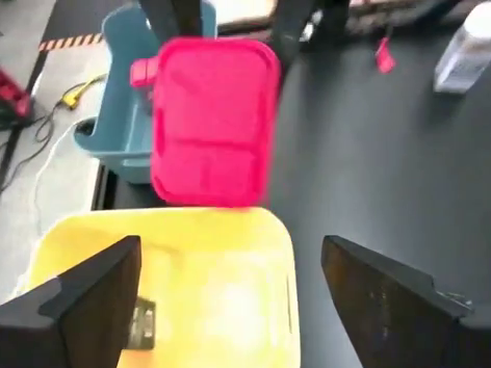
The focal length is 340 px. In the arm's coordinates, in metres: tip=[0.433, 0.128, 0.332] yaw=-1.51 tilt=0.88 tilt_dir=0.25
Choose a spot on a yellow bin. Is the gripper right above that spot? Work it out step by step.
Yellow bin: pixel (178, 281)
Going straight down, the gripper lands at: (276, 340)
Gap right in the picture ≈ -0.119 m
Gap up in the picture ≈ 0.075 m
Picture right, in the arm's axes = (cos(yaw), sin(yaw)) = (cos(-1.51), sin(-1.51)) = (0.061, -0.998)
Picture up, in the arm's axes = (-sin(yaw), cos(yaw)) = (0.998, 0.061)
Move = gap right × picture right + gap up × picture up = -0.119 × (0.061, -0.998) + 0.075 × (0.998, 0.061) = (0.068, 0.123) m
New position = tip + move = (0.433, 0.128) + (0.068, 0.123) = (0.501, 0.251) m
Length of the move = √(0.068² + 0.123²) = 0.141 m
Lined up (within 0.02 m)? 0.141 ≥ 0.02, so no
